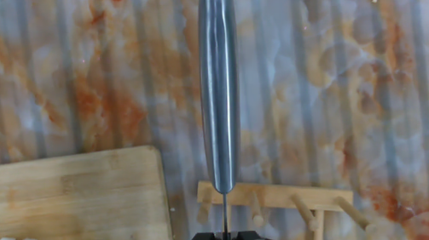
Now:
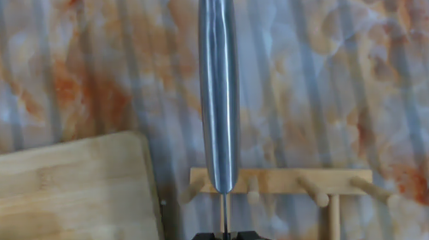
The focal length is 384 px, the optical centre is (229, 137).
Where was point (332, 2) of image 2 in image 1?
[329, 40]
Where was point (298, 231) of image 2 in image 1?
[287, 239]
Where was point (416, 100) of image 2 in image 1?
[395, 132]
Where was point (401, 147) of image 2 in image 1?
[378, 171]
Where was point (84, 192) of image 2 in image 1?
[103, 198]
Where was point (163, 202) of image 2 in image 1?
[172, 209]
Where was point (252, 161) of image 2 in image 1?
[252, 177]
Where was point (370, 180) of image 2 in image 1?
[351, 201]
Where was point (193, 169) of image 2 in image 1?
[200, 183]
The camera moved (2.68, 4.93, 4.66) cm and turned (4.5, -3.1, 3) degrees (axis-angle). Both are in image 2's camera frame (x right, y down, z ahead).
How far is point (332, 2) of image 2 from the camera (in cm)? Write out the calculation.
In image 1: (329, 40)
Lens distortion: small
Without the rotation = (329, 40) rotated by (-4.5, 3.1, -3) degrees = (345, 65)
Shift in y = 65 - 2 = 63 px
Pixels from centre = 65 - 137 = -72 px
Depth = (focal length · move down - pixels from centre · move ahead) / shift = (384 · 4.93 - (-72) · 4.66) / 63 = (1893.12 - (-335.52)) / 63 = 2228.64 / 63 = 35.4 cm
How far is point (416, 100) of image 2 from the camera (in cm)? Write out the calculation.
In image 1: (395, 132)
Lens distortion: small
Without the rotation = (395, 132) rotated by (-4.5, 3.1, -3) degrees = (421, 153)
Shift in y = 153 - 100 = 53 px
Pixels from centre = 153 - 137 = 16 px
Depth = (focal length · move down - pixels from centre · move ahead) / shift = (384 · 4.93 - 16 · 4.66) / 53 = (1893.12 - 74.56) / 53 = 1818.56 / 53 = 34.3 cm
